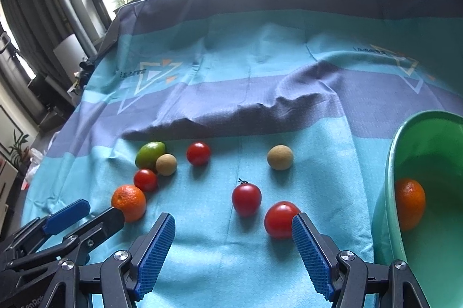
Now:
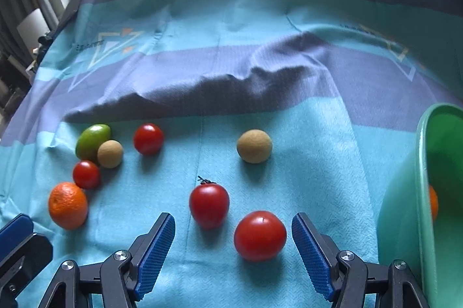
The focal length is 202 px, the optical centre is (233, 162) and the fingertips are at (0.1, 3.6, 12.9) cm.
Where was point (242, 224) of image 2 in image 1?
[269, 212]
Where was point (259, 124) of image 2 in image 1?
[283, 141]
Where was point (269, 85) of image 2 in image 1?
[290, 110]
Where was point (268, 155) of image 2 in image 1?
[291, 164]
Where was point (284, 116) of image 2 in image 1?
[302, 134]
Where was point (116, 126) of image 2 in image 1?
[170, 143]
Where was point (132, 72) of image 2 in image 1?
[179, 100]
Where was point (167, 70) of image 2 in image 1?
[209, 99]
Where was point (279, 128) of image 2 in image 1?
[299, 144]
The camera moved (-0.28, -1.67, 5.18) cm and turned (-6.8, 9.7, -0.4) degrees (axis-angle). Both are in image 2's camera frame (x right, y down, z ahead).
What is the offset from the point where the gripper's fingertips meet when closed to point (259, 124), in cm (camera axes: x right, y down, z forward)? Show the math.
In image 1: (283, 141)
Lens distortion: too large to triangulate
Estimated depth ≈ 16.9 cm
Right of the camera = (x - centre x) · depth / focal length = (259 - 233) · 16.9 / 202 = 2.2 cm
Down from the camera = (y - centre y) · depth / focal length = (124 - 162) · 16.9 / 202 = -3.2 cm
Offset = (right, down, depth) - fingertips = (2.2, -3.2, 16.9) - (0.1, 3.6, 12.9) = (2.1, -6.8, 4.0) cm
Would the fingertips close on that exact spot? no
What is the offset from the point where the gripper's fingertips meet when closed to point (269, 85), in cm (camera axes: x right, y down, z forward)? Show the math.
In image 1: (290, 110)
Lens distortion: too large to triangulate
Estimated depth ≈ 16.5 cm
Right of the camera ≈ 3.1 cm
Down from the camera ≈ -6.8 cm
Offset = (right, down, depth) - fingertips = (3.1, -6.8, 16.5) - (0.1, 3.6, 12.9) = (3.0, -10.4, 3.6) cm
Would the fingertips close on that exact spot? no
